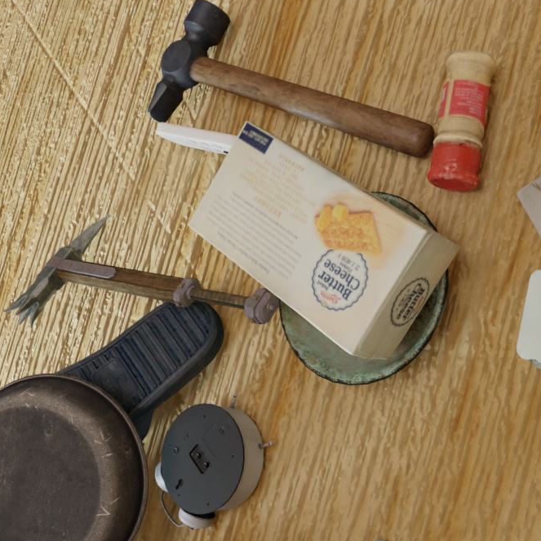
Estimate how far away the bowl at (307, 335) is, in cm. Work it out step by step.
Edge pixels: (433, 223), (310, 371)
Actual span ~ 15.8 cm
Span in pixels = sqrt((433 - 310)**2 + (371 - 223)**2) = 192 px
Focal length ~ 750 px
Distance from the camera = focal length * actual span / span in pixels = 750 * 15.8 / 192 = 61.7 cm
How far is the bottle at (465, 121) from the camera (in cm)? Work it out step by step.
Edge pixels: (471, 51), (451, 190)
Actual span ~ 11.3 cm
Span in pixels = sqrt((471 - 451)**2 + (190 - 51)**2) = 140 px
Distance from the camera = focal length * actual span / span in pixels = 750 * 11.3 / 140 = 60.5 cm
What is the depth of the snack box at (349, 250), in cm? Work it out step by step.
Edge pixels: (209, 185), (419, 311)
Actual span ~ 19.4 cm
Span in pixels = sqrt((419 - 209)**2 + (311 - 185)**2) = 245 px
Distance from the camera = focal length * actual span / span in pixels = 750 * 19.4 / 245 = 59.4 cm
